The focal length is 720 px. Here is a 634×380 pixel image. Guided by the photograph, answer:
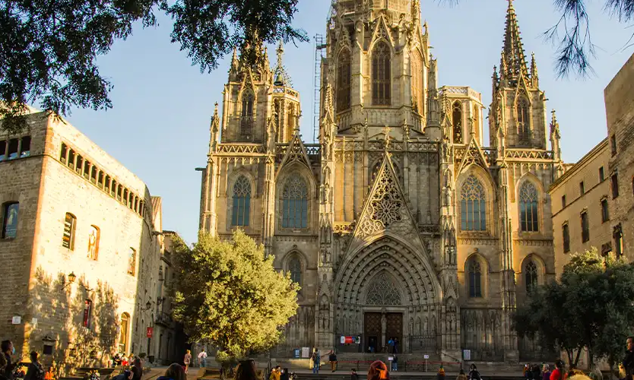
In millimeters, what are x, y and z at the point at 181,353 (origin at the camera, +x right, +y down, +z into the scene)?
(-10944, 13221, 58362)

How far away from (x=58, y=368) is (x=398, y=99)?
31.1 meters

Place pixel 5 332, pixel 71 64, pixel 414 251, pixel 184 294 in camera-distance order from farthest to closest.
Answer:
pixel 414 251 → pixel 184 294 → pixel 5 332 → pixel 71 64

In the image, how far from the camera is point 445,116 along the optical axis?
4791 cm

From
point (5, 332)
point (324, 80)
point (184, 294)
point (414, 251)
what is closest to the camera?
point (5, 332)

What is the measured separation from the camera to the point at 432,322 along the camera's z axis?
44488mm

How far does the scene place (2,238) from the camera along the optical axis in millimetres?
29355

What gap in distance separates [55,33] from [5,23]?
0.77 metres

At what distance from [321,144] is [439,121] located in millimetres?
8729

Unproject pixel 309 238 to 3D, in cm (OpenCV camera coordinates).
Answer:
(-46, 313, 4673)

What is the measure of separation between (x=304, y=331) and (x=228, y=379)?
1477cm

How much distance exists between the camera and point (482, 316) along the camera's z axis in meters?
45.7

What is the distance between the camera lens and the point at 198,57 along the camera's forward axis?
41.8 ft

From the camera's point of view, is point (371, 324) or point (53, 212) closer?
point (53, 212)

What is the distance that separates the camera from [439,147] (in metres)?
47.9

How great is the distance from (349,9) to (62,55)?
46599mm

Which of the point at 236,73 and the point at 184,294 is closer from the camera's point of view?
the point at 184,294

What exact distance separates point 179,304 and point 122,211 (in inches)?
247

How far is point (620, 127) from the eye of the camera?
3352 centimetres

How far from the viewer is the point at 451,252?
44158mm

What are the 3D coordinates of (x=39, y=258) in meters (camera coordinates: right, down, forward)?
(-10.95, 2.71, 28.63)

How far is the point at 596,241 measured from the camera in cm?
3720

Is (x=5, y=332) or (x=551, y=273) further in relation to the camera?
(x=551, y=273)
